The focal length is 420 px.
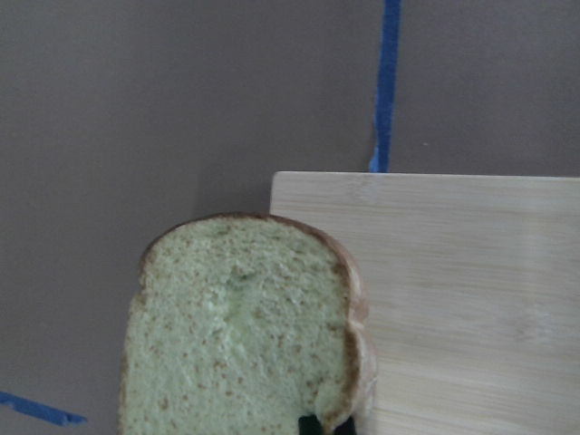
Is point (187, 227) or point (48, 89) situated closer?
point (187, 227)

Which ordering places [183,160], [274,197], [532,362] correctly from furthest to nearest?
[183,160] > [274,197] > [532,362]

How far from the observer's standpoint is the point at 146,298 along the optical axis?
0.163m

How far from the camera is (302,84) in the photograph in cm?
25.3

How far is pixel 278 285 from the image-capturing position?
153 millimetres

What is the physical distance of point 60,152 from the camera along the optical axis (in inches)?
12.21

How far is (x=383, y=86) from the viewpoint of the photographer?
23.6 centimetres

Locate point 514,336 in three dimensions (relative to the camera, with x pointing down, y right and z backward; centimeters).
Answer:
(5.4, 10.0, -18.7)

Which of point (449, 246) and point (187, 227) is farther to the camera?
point (449, 246)

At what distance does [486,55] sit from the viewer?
0.220 metres

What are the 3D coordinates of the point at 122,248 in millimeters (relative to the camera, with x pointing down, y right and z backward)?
(22, -114, -283)

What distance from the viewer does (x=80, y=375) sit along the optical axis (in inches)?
11.19

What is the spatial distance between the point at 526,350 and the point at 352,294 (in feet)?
0.318

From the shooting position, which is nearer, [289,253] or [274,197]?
[289,253]

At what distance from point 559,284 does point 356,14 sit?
179 millimetres

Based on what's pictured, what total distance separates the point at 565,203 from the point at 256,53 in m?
0.190

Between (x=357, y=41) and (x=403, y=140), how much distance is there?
67 mm

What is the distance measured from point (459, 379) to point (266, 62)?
207 mm

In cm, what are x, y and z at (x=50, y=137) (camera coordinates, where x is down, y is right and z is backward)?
(-5.9, -18.1, -31.5)

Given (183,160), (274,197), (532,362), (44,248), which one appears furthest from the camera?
(44,248)

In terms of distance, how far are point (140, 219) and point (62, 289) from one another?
80 mm

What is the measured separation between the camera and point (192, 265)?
0.162 m

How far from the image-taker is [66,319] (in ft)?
0.962
